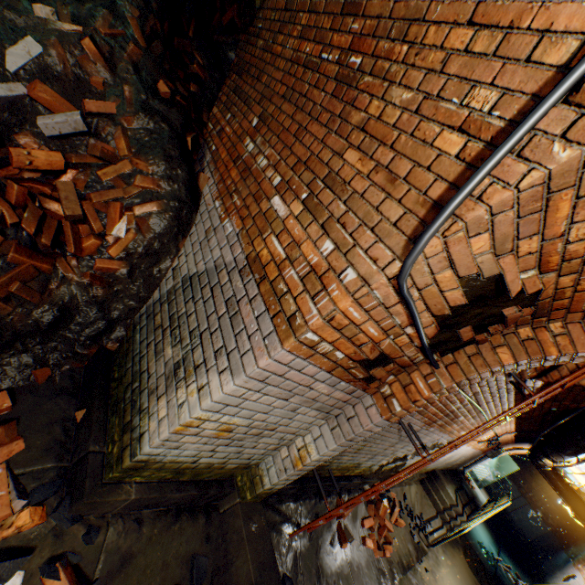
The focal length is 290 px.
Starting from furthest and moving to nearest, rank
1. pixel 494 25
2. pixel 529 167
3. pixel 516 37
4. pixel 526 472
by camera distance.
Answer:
pixel 526 472
pixel 494 25
pixel 516 37
pixel 529 167

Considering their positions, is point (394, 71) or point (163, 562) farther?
point (163, 562)

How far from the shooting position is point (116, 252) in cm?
259

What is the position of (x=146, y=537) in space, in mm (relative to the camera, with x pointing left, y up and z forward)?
(1085, -1827, 2178)

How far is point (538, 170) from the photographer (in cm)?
103

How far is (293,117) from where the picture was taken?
2453 millimetres

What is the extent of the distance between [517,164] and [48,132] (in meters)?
3.21

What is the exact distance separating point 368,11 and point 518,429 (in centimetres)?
910

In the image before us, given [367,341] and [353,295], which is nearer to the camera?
[353,295]

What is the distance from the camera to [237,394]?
1754 mm

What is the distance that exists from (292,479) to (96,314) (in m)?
2.31

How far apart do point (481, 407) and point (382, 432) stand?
1865 mm

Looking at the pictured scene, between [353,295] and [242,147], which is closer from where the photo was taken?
[353,295]

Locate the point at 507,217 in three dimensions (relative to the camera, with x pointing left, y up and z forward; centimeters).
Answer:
(-87, 31, 118)

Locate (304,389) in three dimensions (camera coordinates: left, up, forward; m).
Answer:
(-0.09, -0.67, 2.02)

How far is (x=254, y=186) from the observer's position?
8.14ft

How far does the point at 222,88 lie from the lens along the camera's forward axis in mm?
4133

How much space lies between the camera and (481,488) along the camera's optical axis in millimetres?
15070

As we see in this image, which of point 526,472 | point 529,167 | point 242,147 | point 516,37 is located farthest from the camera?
point 526,472

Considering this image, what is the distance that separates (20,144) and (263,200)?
206 cm

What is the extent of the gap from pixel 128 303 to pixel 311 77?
2461mm

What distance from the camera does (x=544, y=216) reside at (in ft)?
3.90

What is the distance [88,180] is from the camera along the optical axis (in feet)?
8.46
